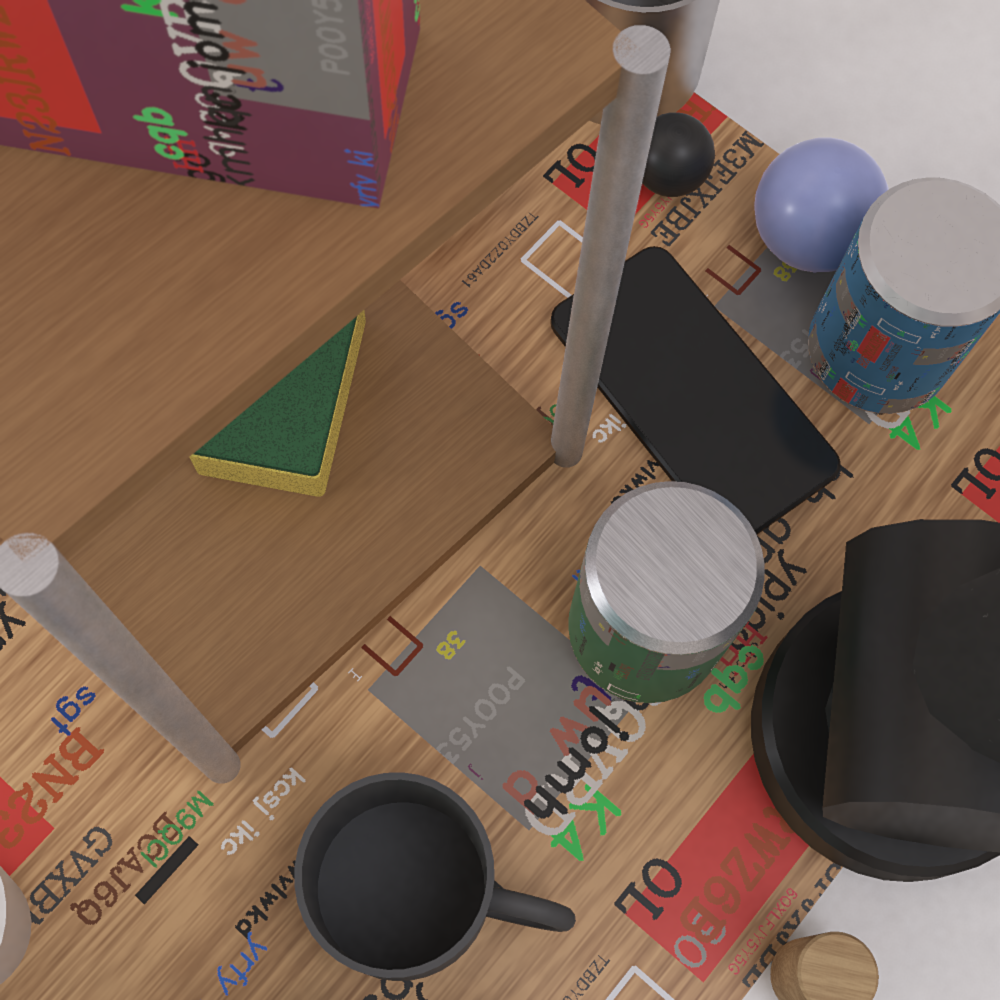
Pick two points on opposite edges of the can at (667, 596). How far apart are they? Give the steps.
Real size ≈ 7.0 cm
Endpoints: (588, 543), (733, 640)
Size in the image = √((733 − 588)² + (640 − 543)²) = 174 px
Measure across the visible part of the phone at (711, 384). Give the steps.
Real size ≈ 7.5 cm
Endpoints: (642, 442), (751, 351)
Size in the image = √((751 − 642)² + (442 − 351)²) = 142 px
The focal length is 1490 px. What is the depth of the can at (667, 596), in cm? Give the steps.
Depth = focal length × real size ÷ size in the image = 1490 × 7.0 ÷ 174 = 59.9 cm
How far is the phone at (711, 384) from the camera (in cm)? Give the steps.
Depth = focal length × real size ÷ size in the image = 1490 × 7.5 ÷ 142 = 78.7 cm
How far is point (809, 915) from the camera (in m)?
0.67
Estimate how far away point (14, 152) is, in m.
0.41
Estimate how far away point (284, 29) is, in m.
0.34
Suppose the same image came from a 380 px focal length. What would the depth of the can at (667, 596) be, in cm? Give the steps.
Depth = focal length × real size ÷ size in the image = 380 × 7.0 ÷ 174 = 15.3 cm
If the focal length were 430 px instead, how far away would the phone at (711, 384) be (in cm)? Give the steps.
Depth = focal length × real size ÷ size in the image = 430 × 7.5 ÷ 142 = 22.7 cm
